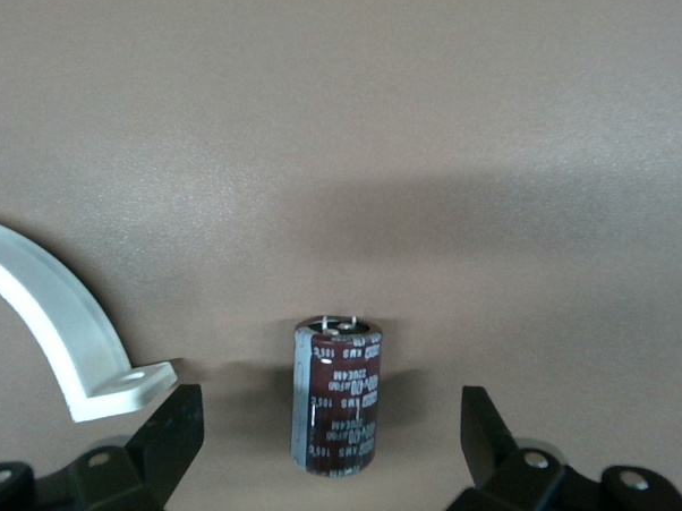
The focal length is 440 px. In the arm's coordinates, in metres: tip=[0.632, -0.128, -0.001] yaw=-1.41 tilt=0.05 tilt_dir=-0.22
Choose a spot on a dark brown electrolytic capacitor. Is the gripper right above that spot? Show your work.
Dark brown electrolytic capacitor: pixel (337, 399)
Where the gripper would land: (331, 409)
Gap right in the picture ≈ 0.003 m
Gap up in the picture ≈ 0.014 m
Picture right, in the arm's axes = (cos(yaw), sin(yaw)) = (cos(-1.41), sin(-1.41)) = (0.160, -0.987)
Picture up, in the arm's axes = (-sin(yaw), cos(yaw)) = (0.987, 0.160)
Move = gap right * picture right + gap up * picture up = 0.003 * (0.160, -0.987) + 0.014 * (0.987, 0.160) = (0.014, -0.001) m
Target = tip + move = (0.632, -0.128) + (0.014, -0.001) = (0.646, -0.129) m
Distance to move = sqrt(0.014^2 + (-0.001)^2) = 0.014 m
Lined up (within 0.02 m)? 0.014 < 0.02, so yes
